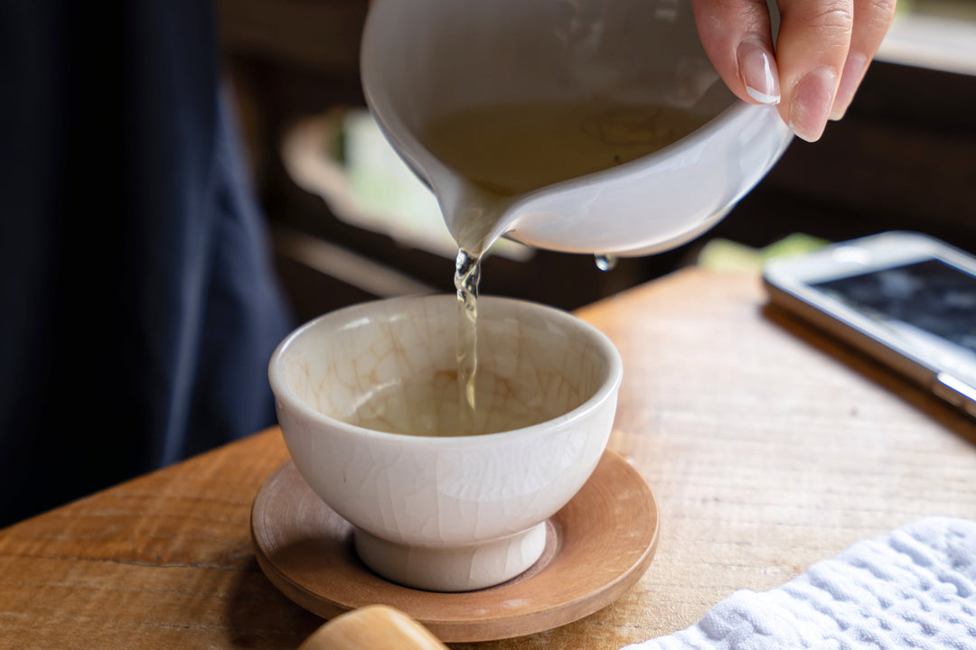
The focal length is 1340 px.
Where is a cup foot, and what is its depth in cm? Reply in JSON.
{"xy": [453, 561], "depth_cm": 27.6}
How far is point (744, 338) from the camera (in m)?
0.409
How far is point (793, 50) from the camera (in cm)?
28.1
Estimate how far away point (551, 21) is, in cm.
35.8
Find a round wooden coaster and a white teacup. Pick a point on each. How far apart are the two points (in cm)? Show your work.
Round wooden coaster: at (500, 611), depth ≈ 26.1 cm
White teacup: at (448, 474), depth ≈ 25.9 cm
Difference in the image plane ≈ 2.9 cm
Depth difference = 26.1 - 25.9 = 0.2 cm
Total distance = sqrt(difference in the image plane^2 + depth difference^2) = sqrt(2.9^2 + 0.2^2) = 2.9 cm
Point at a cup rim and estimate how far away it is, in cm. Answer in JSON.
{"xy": [444, 440], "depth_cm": 25.9}
